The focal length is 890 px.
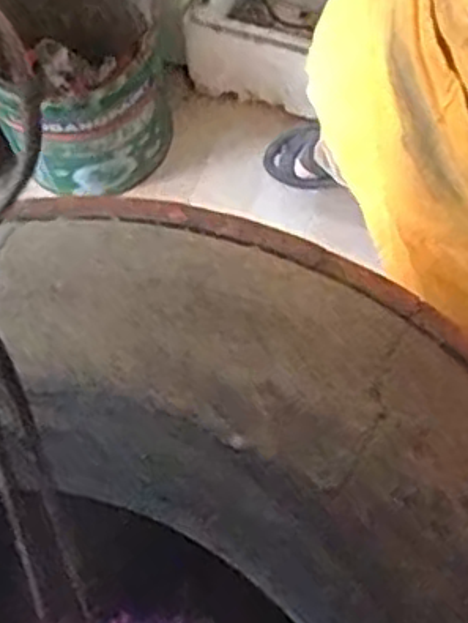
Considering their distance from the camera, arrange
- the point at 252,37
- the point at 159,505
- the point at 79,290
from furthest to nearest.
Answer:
the point at 252,37 > the point at 79,290 > the point at 159,505

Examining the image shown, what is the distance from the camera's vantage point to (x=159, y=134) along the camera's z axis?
1476 millimetres

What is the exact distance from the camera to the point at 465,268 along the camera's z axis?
0.611 meters

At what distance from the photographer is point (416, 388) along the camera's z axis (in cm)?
52.3

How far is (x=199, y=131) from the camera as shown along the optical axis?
5.188 ft

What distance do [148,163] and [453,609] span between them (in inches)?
45.75

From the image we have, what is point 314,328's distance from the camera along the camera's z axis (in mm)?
529

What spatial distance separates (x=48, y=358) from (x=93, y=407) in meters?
0.040

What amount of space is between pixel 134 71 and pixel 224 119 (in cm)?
38.7

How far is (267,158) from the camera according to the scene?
1520mm

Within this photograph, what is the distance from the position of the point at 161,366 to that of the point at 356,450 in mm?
115

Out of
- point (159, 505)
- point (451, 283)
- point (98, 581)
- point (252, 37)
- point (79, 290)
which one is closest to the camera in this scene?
point (159, 505)

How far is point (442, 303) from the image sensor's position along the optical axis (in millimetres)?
674

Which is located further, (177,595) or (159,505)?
(177,595)

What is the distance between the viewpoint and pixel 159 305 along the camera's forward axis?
51.5 cm

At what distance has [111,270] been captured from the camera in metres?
0.529

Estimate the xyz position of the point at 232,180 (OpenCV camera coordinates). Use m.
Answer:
(-0.003, -0.226, 1.523)

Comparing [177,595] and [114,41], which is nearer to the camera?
[177,595]

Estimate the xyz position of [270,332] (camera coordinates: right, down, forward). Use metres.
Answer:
(0.021, 0.011, 0.518)

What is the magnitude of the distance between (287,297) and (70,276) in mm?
129

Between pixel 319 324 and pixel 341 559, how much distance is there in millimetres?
137

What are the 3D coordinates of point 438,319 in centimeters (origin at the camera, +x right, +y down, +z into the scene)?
(13.6, 0.5, 59.0)
